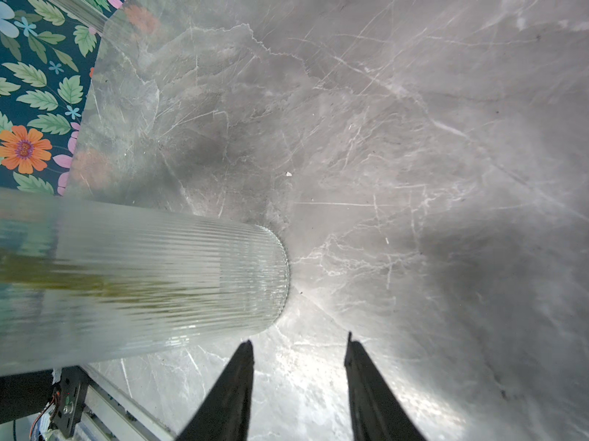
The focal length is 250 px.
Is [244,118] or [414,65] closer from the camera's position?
[414,65]

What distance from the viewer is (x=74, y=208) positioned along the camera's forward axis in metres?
0.120

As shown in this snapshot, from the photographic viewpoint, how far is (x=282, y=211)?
8.47 inches

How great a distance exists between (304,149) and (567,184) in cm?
16.2

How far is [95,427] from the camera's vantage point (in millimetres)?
318

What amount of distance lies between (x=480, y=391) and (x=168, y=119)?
424 mm

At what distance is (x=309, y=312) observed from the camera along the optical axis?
7.31 inches

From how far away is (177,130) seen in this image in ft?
1.111

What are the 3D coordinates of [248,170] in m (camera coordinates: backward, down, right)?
(-0.248, -0.048, -0.045)

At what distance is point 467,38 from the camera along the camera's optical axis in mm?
155

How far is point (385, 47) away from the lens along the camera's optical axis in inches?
7.30

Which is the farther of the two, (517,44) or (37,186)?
(37,186)

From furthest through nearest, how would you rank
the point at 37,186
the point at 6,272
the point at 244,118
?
the point at 37,186
the point at 244,118
the point at 6,272

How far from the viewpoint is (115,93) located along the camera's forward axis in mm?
511

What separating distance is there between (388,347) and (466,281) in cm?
5.8

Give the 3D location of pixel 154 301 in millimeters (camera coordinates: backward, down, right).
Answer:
(-131, 40, -73)

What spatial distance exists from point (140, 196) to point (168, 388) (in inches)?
9.61

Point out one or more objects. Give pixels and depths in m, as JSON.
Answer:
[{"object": "vase wall", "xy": [119, 275], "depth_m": 0.121}]
